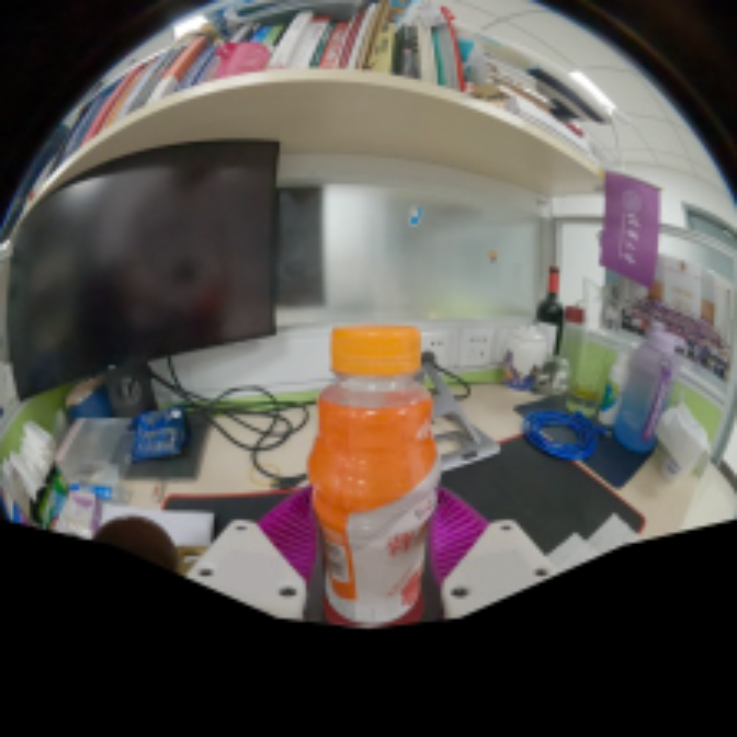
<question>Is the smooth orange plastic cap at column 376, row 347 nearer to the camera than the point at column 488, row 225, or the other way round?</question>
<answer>The smooth orange plastic cap at column 376, row 347.</answer>
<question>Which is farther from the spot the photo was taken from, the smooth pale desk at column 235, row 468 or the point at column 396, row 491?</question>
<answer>The smooth pale desk at column 235, row 468.</answer>
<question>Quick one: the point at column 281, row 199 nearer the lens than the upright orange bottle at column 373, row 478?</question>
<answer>No.</answer>
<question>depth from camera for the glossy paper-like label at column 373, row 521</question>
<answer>9.1 cm.</answer>
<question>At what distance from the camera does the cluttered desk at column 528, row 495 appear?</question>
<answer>30.1 cm.</answer>
